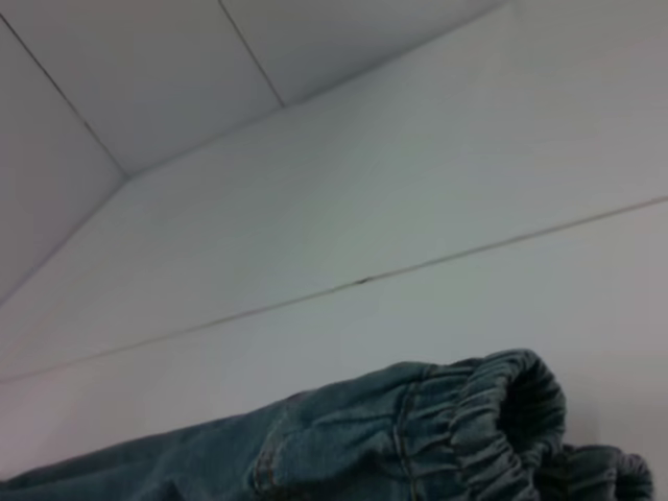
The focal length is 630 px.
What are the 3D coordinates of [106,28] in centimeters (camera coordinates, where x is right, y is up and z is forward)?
(-36.2, 34.7, 98.9)

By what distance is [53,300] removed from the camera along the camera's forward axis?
0.867 metres

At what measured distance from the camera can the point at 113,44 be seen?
1.003 meters

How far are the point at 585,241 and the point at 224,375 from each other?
0.262 metres

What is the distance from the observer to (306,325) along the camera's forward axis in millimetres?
460

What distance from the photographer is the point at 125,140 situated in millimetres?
1123

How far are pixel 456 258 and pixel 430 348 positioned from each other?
84 millimetres

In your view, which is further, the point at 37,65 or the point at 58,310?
the point at 37,65

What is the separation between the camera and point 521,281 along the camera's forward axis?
0.370 m

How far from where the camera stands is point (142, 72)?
102.3 cm

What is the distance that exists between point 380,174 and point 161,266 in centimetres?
29.2

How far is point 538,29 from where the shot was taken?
71.5cm

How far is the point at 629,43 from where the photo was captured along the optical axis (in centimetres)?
56.1

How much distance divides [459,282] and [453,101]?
1.078 feet

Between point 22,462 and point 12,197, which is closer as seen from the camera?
point 22,462

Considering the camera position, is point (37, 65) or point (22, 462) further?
point (37, 65)

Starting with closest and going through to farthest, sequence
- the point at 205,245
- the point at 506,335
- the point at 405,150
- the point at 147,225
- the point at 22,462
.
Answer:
the point at 506,335
the point at 22,462
the point at 405,150
the point at 205,245
the point at 147,225

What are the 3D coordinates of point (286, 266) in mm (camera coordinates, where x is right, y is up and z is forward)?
(-48, -13, 559)

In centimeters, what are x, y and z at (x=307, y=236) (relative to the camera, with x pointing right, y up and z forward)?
(-3.1, 1.5, 59.0)

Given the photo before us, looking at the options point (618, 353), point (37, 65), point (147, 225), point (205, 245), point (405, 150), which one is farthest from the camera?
point (37, 65)

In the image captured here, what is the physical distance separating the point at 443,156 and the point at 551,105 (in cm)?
10.0

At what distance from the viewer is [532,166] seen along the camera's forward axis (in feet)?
1.554

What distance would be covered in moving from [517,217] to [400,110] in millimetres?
349
